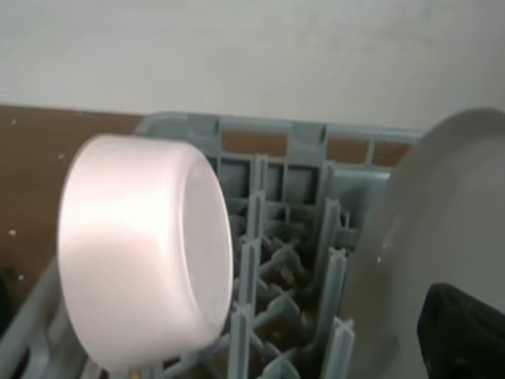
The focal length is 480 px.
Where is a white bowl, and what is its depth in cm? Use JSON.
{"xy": [144, 229], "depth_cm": 17.9}
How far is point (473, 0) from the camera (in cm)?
54.0
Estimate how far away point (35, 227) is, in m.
0.459
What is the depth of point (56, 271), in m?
0.270
